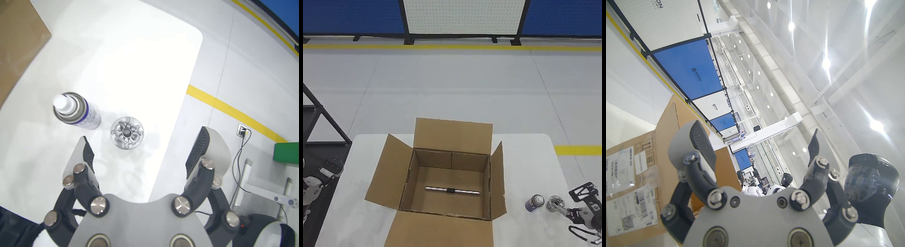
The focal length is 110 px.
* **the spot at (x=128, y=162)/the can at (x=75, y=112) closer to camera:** The can at (x=75, y=112).
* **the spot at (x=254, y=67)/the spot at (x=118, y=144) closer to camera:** The spot at (x=118, y=144).
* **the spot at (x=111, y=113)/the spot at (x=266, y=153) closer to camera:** The spot at (x=111, y=113).
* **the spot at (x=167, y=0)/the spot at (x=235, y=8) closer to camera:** The spot at (x=167, y=0).
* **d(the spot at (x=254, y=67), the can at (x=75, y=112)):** 1.884 m.
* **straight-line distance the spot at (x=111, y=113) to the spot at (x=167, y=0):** 1.634 m.
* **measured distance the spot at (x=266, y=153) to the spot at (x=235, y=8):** 1.924 m.
